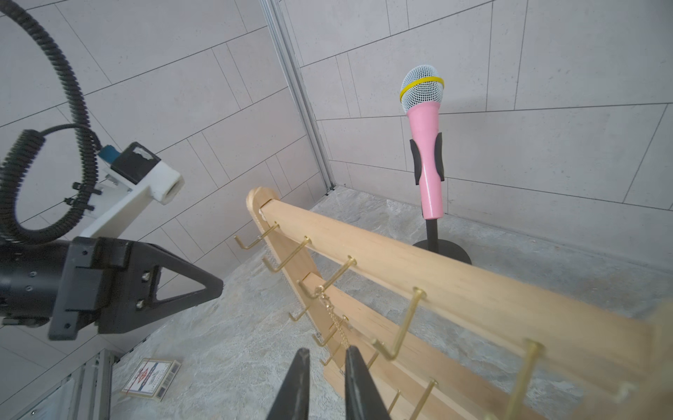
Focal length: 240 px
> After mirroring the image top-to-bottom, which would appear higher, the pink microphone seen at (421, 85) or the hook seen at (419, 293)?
the hook
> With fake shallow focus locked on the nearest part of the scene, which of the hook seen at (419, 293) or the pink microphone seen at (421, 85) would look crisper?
the hook
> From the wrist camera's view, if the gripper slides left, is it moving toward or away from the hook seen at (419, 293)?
away from
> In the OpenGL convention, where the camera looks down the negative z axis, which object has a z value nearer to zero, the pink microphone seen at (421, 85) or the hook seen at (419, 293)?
the hook
